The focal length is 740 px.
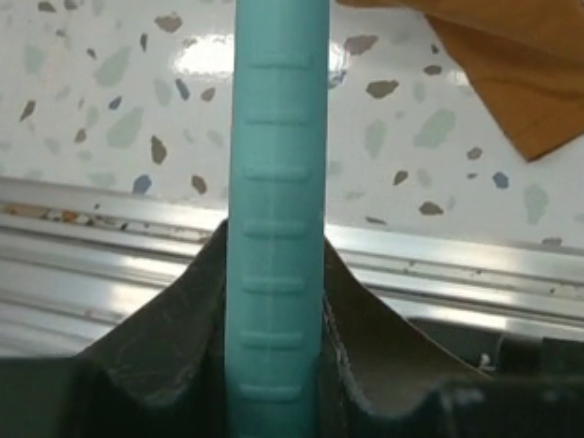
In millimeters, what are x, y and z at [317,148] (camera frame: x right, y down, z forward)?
(3, -8, 80)

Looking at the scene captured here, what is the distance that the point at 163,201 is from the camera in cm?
48.4

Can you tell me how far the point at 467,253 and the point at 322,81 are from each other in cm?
35.1

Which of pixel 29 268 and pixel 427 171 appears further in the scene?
pixel 29 268

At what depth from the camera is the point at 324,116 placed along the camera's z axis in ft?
0.265

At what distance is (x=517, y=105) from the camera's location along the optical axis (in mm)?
396

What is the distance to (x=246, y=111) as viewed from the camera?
8.0 centimetres

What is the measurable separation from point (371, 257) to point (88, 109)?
0.732 ft

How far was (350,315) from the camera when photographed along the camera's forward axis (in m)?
0.094

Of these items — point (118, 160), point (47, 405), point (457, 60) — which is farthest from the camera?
point (118, 160)

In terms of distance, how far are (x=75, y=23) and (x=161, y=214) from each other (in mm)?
155

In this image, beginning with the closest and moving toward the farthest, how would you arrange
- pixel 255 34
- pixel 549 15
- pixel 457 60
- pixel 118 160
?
1. pixel 255 34
2. pixel 549 15
3. pixel 457 60
4. pixel 118 160

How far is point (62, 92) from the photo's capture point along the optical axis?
51.4 cm

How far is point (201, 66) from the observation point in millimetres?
475

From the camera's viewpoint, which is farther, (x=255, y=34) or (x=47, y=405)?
(x=255, y=34)

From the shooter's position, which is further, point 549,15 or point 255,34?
point 549,15

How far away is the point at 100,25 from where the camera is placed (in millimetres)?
504

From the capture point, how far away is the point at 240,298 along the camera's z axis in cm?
8.2

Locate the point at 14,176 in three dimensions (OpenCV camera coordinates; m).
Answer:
(-0.201, -0.031, 0.528)

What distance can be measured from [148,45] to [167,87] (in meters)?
0.033

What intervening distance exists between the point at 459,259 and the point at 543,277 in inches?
1.79

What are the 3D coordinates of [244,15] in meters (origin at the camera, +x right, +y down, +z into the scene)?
(-0.005, -0.022, 0.080)

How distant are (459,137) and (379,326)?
0.344 m
